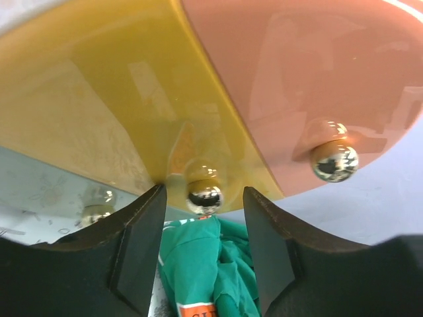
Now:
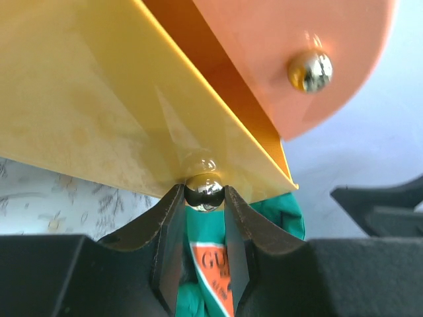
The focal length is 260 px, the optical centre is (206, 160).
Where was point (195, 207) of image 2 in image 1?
moved
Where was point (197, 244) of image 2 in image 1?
[184, 305]
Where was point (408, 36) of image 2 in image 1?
hidden
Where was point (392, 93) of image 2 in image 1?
hidden
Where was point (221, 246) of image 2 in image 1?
[209, 304]
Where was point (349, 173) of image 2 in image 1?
[335, 217]
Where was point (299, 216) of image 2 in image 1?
hidden
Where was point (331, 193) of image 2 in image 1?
hidden
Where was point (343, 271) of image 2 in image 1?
on the gripper
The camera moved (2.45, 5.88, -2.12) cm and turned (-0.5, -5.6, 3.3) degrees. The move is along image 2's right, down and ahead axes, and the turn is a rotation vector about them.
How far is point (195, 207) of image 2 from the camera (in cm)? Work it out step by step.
Match in image 1: it moved, so can't triangulate
Depth ~ 14.2 cm
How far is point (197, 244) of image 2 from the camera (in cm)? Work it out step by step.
Match in image 1: (184, 305)
Lens distortion: small
Corrected for the turn = (184, 305) rotated by (0.5, 5.6, -3.3) degrees = (218, 302)
Shift in y = 302 - 244 = 58 px
Pixels from centre = 302 - 160 = 142 px
Depth = (focal length * move down - pixels from centre * move ahead) / shift = (260 * 5.88 - 142 * (-2.12)) / 58 = (1528.8 - (-301.04)) / 58 = 1829.84 / 58 = 31.5 cm
